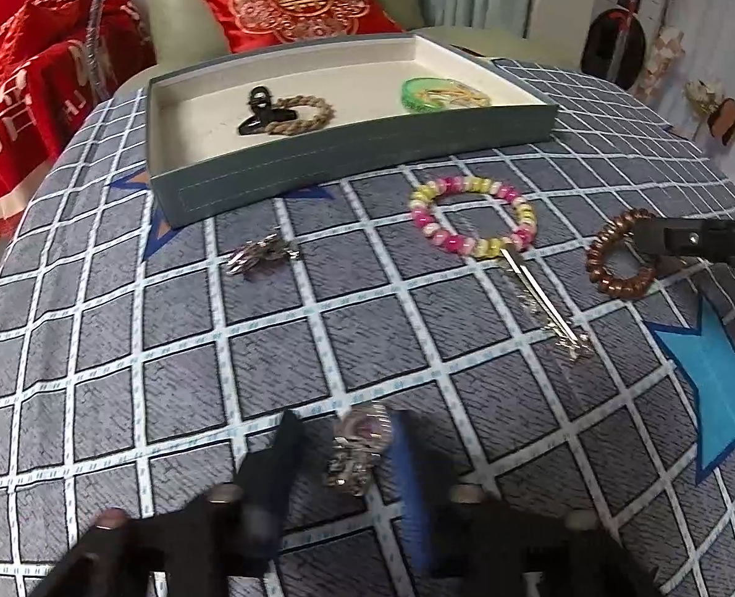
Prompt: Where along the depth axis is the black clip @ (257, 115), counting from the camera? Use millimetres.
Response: 231 mm

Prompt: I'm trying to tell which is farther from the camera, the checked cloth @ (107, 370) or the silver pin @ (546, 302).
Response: the silver pin

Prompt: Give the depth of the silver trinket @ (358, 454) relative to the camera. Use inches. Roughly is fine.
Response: 5 in

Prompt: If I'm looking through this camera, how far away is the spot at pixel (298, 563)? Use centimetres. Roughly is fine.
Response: 10 cm

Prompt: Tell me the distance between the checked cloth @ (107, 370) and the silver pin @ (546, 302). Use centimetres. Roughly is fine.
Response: 20 cm

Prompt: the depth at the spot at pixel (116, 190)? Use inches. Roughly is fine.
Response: 8 in

